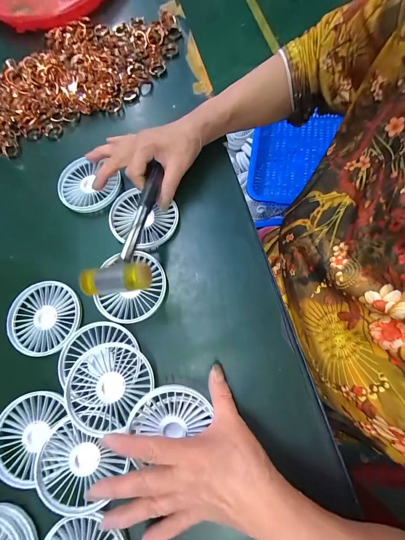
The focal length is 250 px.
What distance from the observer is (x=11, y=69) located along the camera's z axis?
0.41 metres

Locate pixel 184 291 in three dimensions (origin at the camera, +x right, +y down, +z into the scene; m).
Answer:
(-0.023, 0.027, 0.311)

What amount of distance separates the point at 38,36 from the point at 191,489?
74.5 cm

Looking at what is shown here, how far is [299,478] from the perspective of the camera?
0.24m

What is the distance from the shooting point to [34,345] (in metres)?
0.29

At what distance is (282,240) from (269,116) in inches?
7.51

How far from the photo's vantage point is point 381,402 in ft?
0.59

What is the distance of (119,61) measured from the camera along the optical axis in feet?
1.38

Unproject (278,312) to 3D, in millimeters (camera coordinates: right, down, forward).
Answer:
(88, 51, 297)

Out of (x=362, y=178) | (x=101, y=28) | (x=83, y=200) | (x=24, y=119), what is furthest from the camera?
(x=101, y=28)

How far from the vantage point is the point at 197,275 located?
0.32 metres

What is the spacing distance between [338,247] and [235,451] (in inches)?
7.55

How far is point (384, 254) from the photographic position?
0.18 m

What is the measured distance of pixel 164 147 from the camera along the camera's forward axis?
11.86 inches

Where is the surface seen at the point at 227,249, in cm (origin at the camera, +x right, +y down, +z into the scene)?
(3.2, -2.6, 33.3)

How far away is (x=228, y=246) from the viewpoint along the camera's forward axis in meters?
0.34

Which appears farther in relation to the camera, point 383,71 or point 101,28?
point 101,28

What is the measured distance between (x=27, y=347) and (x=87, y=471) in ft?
0.50

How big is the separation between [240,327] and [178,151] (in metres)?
0.22

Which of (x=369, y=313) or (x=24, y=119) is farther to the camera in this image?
(x=24, y=119)

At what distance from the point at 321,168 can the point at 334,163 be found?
0.03 meters

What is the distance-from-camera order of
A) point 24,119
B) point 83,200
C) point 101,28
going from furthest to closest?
point 101,28
point 24,119
point 83,200

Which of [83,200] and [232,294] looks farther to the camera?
[83,200]
